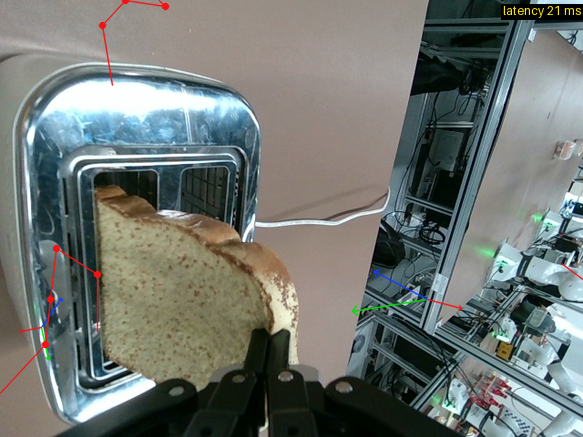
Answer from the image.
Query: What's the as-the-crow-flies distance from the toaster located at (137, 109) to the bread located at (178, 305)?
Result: 10.7cm or so.
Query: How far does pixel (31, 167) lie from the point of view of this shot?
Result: 16.7cm, roughly.
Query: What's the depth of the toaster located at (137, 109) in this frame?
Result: Approximately 18.9cm.
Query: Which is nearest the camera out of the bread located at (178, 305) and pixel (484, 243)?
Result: It looks like the bread located at (178, 305) is nearer.
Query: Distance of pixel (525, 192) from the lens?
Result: It's roughly 171.0cm from the lens.
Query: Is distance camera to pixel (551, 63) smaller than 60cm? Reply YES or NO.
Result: NO.
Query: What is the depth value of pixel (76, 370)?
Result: Approximately 21.9cm.
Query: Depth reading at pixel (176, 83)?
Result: Its depth is about 20.2cm.
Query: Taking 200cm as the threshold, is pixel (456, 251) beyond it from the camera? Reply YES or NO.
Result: NO.
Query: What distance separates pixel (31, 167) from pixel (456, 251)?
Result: approx 136.9cm
